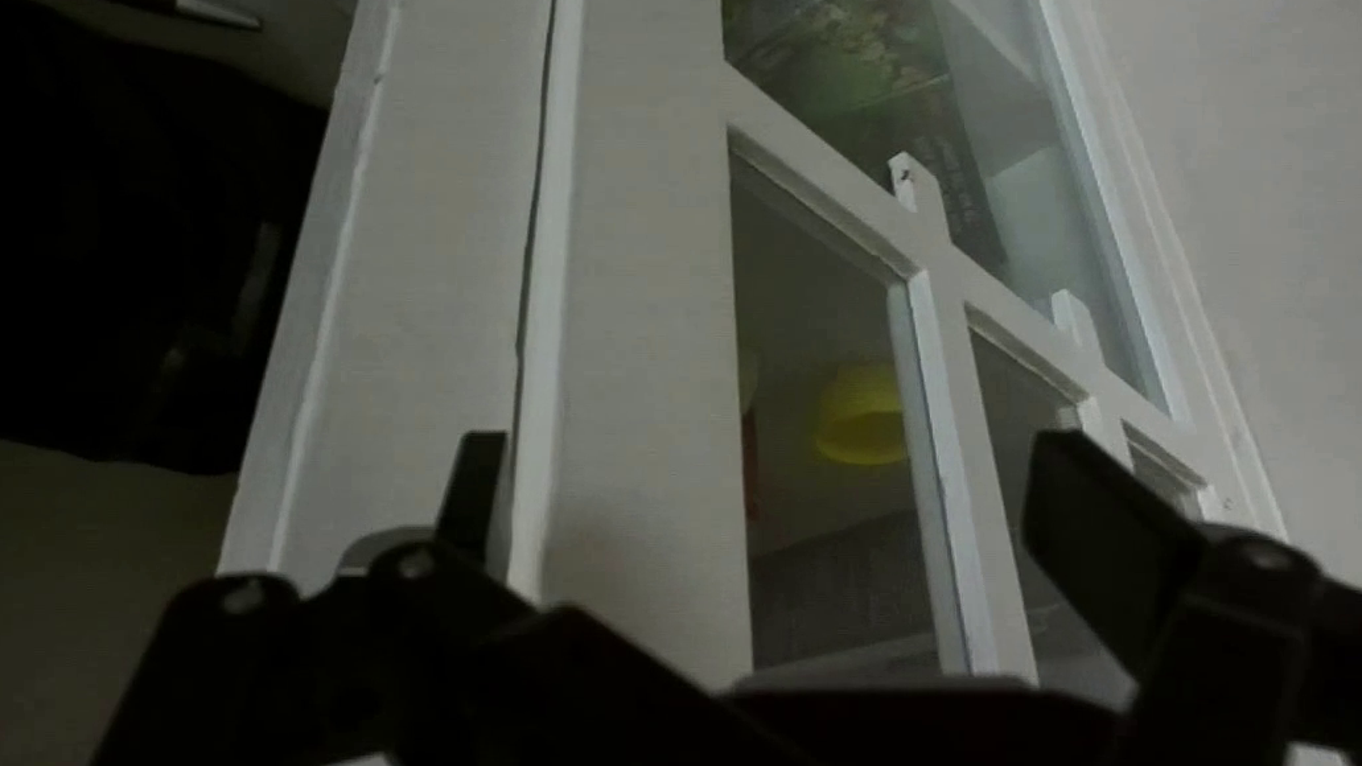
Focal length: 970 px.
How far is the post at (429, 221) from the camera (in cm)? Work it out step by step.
Physical size ≈ 4.8 cm
Edges: (313, 192), (526, 245)
Apparent size = √((526 − 313)² + (245 − 192)²) = 219 px
Distance = focal length × physical size / apparent size = 970 × 4.8 / 219 = 21.3 cm
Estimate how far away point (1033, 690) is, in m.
0.096
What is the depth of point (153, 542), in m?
0.550
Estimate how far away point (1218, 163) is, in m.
0.651
